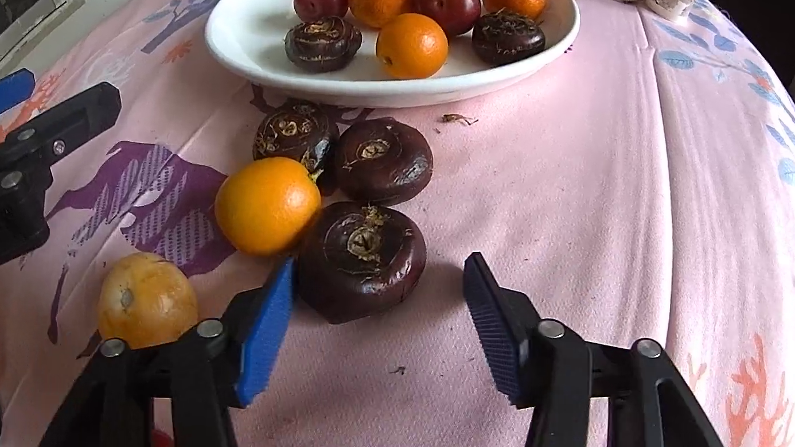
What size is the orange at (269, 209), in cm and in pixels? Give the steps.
Physical size ≈ 3.4 cm
Opposite edges: (244, 167), (292, 247)
Size in the image = √((292 - 244)² + (247 - 167)²) = 93 px
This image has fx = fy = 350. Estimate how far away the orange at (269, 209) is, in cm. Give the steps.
Depth = focal length · physical size / size in the image = 350 · 3.4 / 93 = 12.8 cm
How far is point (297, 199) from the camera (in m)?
0.123
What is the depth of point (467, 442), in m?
0.085
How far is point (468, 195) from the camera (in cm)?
14.7
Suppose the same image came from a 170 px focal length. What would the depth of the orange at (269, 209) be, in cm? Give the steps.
Depth = focal length · physical size / size in the image = 170 · 3.4 / 93 = 6.2 cm
